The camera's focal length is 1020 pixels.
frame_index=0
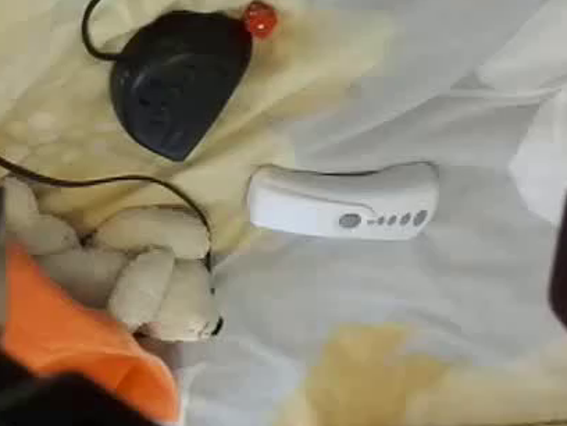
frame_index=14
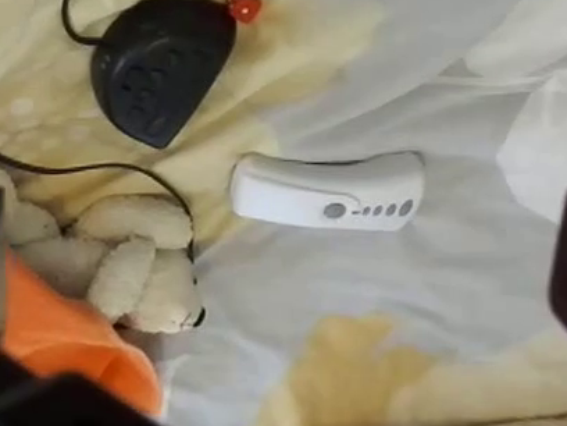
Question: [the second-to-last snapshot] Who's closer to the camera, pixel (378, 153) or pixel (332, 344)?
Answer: Between pixel (332, 344) and pixel (378, 153), the nearer to the camera turns out to be pixel (378, 153).

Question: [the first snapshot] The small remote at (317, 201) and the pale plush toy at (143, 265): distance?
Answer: The segment joining the small remote at (317, 201) and the pale plush toy at (143, 265) has a length of 12.8 centimeters.

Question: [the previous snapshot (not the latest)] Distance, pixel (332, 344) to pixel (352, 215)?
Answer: Measured point to point, pixel (332, 344) and pixel (352, 215) are 17.3 centimeters apart.

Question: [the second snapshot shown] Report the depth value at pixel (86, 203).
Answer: Pixel (86, 203) sits 69.4 centimeters from the camera.

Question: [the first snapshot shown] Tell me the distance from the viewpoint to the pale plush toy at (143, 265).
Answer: The photo places the pale plush toy at (143, 265) at a depth of 69.1 centimeters.

